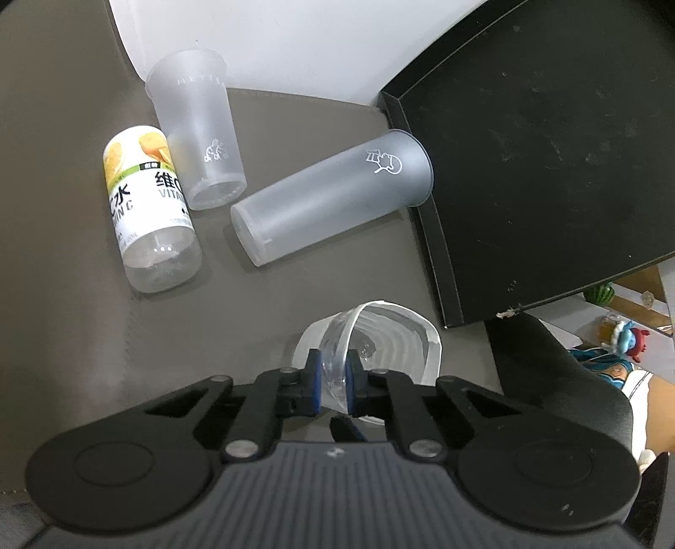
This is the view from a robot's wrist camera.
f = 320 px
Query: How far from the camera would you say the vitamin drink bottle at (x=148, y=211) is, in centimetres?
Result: 18 centimetres
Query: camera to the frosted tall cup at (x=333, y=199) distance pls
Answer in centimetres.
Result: 26 centimetres
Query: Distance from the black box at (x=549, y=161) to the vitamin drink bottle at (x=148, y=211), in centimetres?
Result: 35 centimetres
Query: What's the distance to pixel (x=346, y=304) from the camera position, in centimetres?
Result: 28 centimetres
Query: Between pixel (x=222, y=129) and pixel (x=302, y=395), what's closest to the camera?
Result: Pixel (x=302, y=395)
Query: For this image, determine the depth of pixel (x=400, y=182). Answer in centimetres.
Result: 27 centimetres
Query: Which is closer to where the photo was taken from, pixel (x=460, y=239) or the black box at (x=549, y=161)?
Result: The black box at (x=549, y=161)
